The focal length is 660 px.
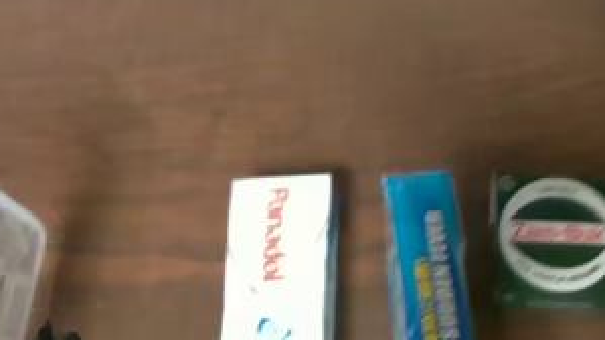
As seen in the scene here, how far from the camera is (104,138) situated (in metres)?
0.397

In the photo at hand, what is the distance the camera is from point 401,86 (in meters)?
0.375

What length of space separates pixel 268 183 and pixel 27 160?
0.152 meters

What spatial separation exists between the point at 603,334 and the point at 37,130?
33.0 centimetres

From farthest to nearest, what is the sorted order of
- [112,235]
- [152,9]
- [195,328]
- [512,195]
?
[152,9], [112,235], [195,328], [512,195]

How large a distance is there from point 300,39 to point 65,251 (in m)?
0.175

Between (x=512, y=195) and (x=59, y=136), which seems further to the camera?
(x=59, y=136)

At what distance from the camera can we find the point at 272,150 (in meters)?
0.374

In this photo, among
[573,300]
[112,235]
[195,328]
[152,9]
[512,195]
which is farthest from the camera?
[152,9]

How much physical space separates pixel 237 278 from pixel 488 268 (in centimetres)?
12.2

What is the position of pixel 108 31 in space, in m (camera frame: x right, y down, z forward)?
(-0.118, -0.086, 0.430)

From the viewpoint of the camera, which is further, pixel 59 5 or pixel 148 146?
pixel 59 5

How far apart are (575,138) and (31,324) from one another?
29.9cm

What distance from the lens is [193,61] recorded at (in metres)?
0.409

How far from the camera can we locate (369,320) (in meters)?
0.324

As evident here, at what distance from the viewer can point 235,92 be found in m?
0.395

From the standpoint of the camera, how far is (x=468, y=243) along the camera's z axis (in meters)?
0.329

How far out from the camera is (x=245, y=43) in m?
0.408

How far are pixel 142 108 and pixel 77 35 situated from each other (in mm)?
73

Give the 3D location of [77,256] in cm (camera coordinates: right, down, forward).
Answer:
(-11.5, 4.5, 37.0)

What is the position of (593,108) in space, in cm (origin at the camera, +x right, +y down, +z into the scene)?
(16.3, -3.4, 34.6)

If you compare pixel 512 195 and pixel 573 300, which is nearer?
pixel 573 300

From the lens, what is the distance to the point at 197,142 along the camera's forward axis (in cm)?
38.5
